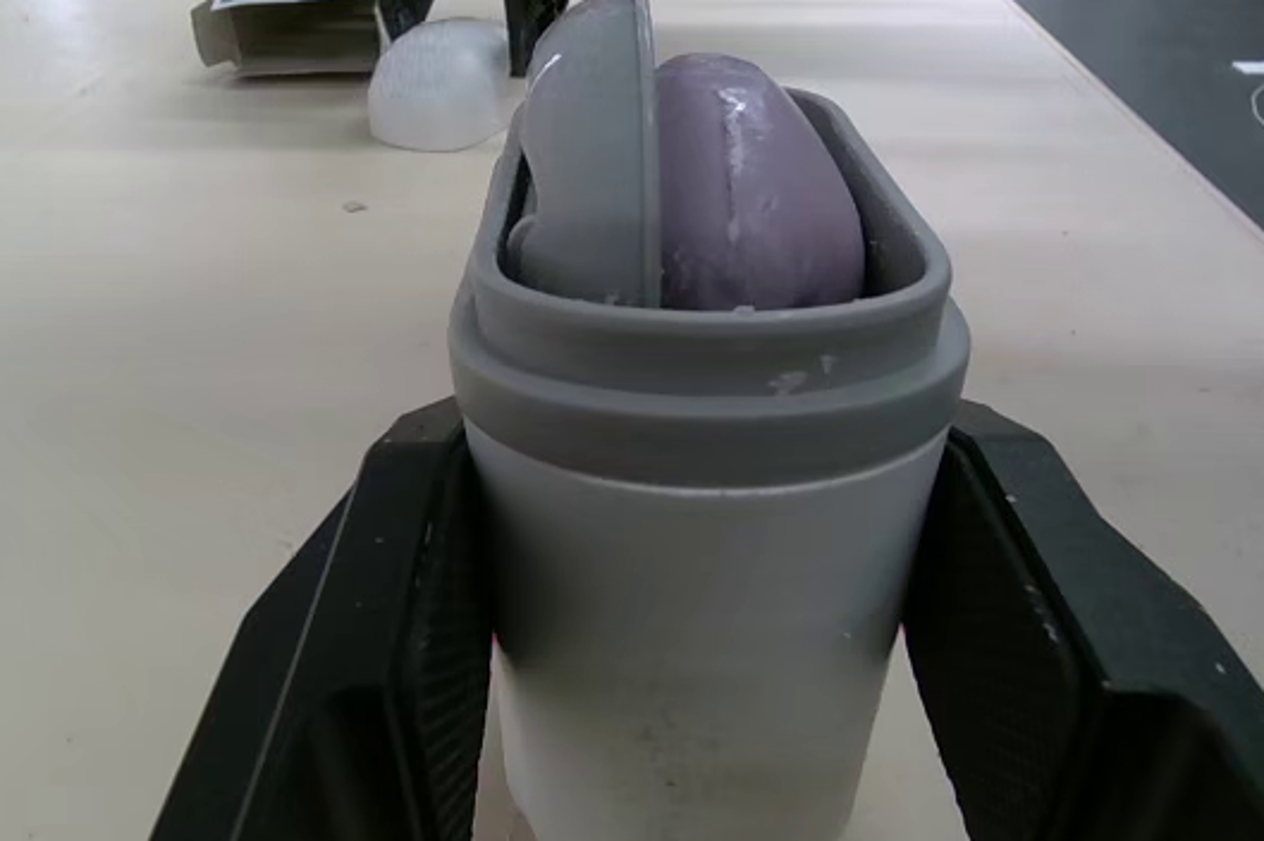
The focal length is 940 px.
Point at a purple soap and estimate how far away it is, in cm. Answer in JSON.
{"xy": [746, 185], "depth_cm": 7.3}
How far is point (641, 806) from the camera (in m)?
0.085
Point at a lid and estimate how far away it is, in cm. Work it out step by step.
Position in the image: (433, 87)
Endpoints: (371, 84), (507, 84)
Size in pixels = 507 - 371 = 136 px
Real size ≈ 4.5 cm
Distance = focal length * real size / size in pixels = 940 * 4.5 / 136 = 31.1 cm
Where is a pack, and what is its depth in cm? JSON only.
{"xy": [290, 1], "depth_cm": 33.3}
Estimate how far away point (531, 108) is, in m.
0.081
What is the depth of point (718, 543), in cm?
6.7
